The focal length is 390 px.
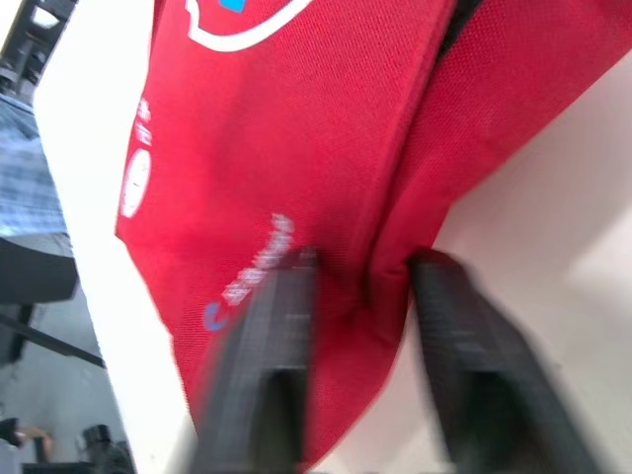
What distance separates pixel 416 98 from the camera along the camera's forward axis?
0.077m

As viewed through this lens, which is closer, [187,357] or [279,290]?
[279,290]

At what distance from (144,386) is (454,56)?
202 millimetres

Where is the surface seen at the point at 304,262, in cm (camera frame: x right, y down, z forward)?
(-0.3, 0.6, 8.4)

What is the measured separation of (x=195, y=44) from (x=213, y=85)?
19 mm

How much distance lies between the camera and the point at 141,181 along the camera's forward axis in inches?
6.46

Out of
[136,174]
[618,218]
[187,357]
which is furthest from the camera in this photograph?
[136,174]

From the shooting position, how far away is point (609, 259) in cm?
8.8

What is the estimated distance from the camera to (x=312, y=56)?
96 millimetres

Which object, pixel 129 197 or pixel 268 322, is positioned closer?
pixel 268 322

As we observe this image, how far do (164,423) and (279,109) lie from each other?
156 mm

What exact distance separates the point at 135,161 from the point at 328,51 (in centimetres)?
11.2

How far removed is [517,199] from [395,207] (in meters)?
0.041

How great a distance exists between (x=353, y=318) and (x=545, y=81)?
65 mm

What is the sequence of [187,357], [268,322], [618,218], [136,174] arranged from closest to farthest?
1. [268,322]
2. [618,218]
3. [187,357]
4. [136,174]

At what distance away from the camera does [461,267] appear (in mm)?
79

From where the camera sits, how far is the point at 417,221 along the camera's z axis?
0.271ft

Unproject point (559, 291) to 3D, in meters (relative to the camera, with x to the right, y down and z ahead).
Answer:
(0.058, 0.015, 0.092)

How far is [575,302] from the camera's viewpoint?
0.090 metres

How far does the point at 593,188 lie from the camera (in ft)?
0.304

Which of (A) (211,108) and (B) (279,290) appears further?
(A) (211,108)

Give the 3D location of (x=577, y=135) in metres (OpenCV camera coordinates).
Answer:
(0.065, -0.024, 0.096)

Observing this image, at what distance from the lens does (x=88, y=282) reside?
26.7cm
